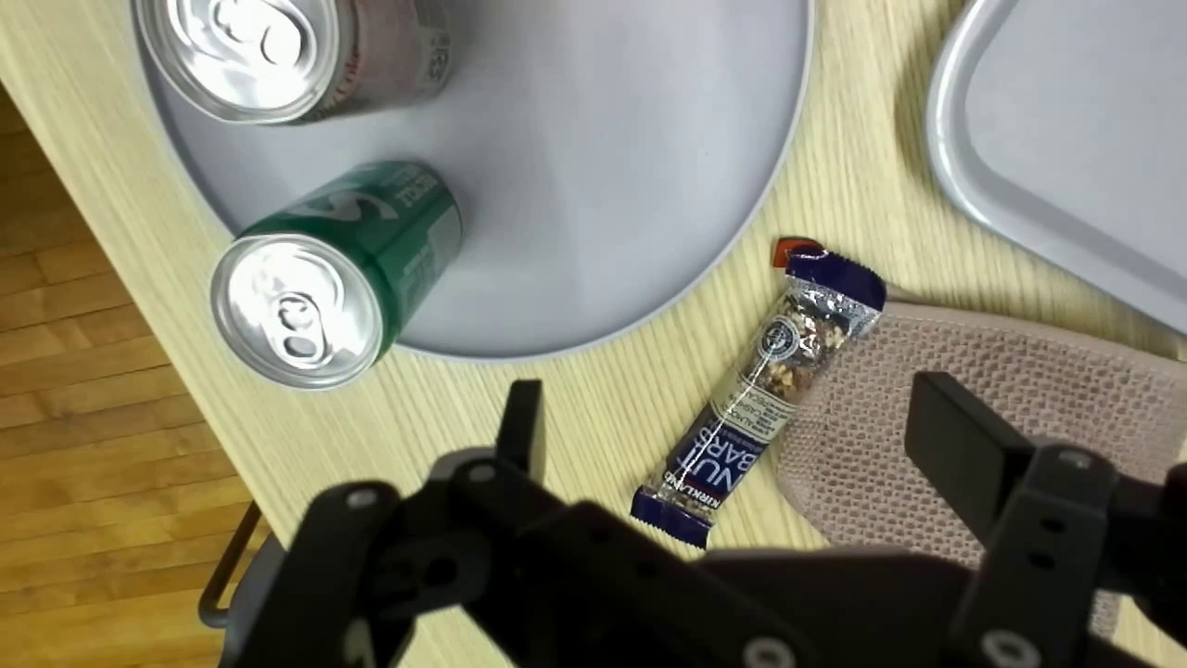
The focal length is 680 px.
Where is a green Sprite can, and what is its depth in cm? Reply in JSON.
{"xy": [399, 232], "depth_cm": 23.0}
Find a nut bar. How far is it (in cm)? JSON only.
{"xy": [733, 435], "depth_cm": 31.3}
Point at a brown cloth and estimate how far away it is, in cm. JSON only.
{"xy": [1066, 372], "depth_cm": 28.2}
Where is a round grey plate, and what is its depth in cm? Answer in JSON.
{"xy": [603, 186], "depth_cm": 29.1}
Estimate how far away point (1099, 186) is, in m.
0.279
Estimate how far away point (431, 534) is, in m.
0.104
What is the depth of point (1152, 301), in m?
0.280
